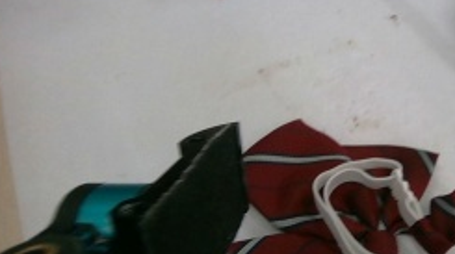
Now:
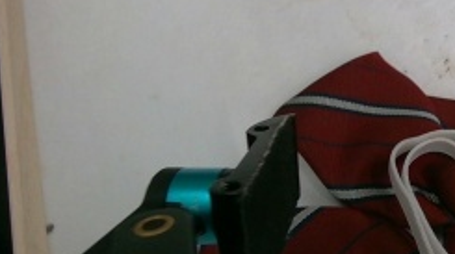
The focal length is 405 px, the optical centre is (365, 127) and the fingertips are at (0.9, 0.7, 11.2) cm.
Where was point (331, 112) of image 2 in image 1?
[267, 165]
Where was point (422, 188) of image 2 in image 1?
[345, 212]
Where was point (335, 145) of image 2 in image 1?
[272, 188]
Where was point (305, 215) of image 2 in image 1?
[253, 244]
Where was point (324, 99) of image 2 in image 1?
[260, 156]
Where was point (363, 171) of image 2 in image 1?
[296, 204]
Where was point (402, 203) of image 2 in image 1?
[326, 219]
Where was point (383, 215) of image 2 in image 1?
[315, 235]
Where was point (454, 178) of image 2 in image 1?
[366, 200]
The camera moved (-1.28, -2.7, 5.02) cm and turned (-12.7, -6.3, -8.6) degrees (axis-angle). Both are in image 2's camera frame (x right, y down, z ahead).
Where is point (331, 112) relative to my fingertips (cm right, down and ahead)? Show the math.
Same point in image 1: (267, 165)
Lens distortion: small
Corrected for the turn = (267, 165) rotated by (12.7, 6.3, 8.6) degrees = (315, 64)
Disparity in y = 64 - 112 = -48 px
Pixels from centre = 64 - 127 = -63 px
Depth = (focal length × move down - pixels from centre × move ahead) / disparity = (405 × (-2.7) - (-63) × 5.02) / (-48) = (-1093.5 - (-316.26)) / (-48) = -777.24 / (-48) = 16.2 cm
Right of the camera = (x - centre x) × depth / focal length = (331 - 365) × 16.2 / 405 = -1.4 cm
Down from the camera = (y - centre y) × depth / focal length = (112 - 127) × 16.2 / 405 = -0.6 cm
Offset = (right, down, depth) - fingertips = (-1.4, -0.6, 16.2) - (0.9, 0.7, 11.2) = (-2.3, -1.3, 5.0) cm
Would closing now pinch that exact spot? no
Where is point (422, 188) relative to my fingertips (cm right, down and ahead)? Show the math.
Same point in image 1: (345, 212)
Lens distortion: small
Corrected for the turn = (345, 212) rotated by (12.7, 6.3, 8.6) degrees = (384, 121)
Disparity in y = 121 - 188 = -67 px
Pixels from centre = 121 - 127 = -6 px
Depth = (focal length × move down - pixels from centre × move ahead) / disparity = (405 × (-2.7) - (-6) × 5.02) / (-67) = (-1093.5 - (-30.12)) / (-67) = -1063.38 / (-67) = 15.9 cm
Right of the camera = (x - centre x) × depth / focal length = (422 - 365) × 15.9 / 405 = 2.2 cm
Down from the camera = (y - centre y) × depth / focal length = (188 - 127) × 15.9 / 405 = 2.4 cm
Offset = (right, down, depth) - fingertips = (2.2, 2.4, 15.9) - (0.9, 0.7, 11.2) = (1.3, 1.7, 4.7) cm
Would closing now pinch that exact spot? no
